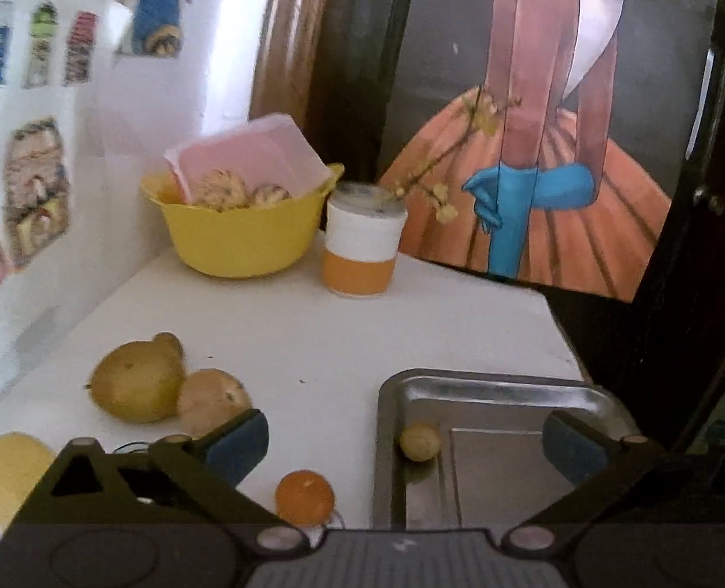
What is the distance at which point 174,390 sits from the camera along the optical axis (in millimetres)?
252

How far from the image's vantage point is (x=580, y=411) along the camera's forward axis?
320 millimetres

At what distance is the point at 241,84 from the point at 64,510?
0.56 meters

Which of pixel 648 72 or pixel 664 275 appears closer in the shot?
pixel 648 72

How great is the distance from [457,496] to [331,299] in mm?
256

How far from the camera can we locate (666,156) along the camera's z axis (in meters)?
0.67

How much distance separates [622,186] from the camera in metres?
0.71

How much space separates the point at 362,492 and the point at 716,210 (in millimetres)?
875

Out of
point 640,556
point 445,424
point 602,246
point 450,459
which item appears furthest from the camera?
point 602,246

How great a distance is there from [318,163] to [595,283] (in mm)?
650

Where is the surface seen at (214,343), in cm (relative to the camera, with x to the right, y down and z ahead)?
(-12.7, 4.2, 35.2)

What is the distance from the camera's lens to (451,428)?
300 millimetres

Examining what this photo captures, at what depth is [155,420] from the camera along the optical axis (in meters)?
0.25

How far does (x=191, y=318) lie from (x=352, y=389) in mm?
168

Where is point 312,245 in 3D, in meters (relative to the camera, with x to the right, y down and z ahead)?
(-0.067, -0.064, 0.565)

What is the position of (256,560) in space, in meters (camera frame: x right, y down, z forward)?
(-0.017, 0.040, 0.055)

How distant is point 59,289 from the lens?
304 millimetres

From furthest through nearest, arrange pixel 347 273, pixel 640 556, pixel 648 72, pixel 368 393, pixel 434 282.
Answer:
pixel 648 72, pixel 434 282, pixel 347 273, pixel 368 393, pixel 640 556

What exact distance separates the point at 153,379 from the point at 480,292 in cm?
39.8

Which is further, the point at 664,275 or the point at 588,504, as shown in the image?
the point at 664,275

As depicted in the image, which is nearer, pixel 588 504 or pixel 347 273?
pixel 588 504

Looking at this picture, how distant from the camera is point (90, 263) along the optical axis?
35.0cm

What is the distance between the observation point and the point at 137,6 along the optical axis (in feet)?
0.99
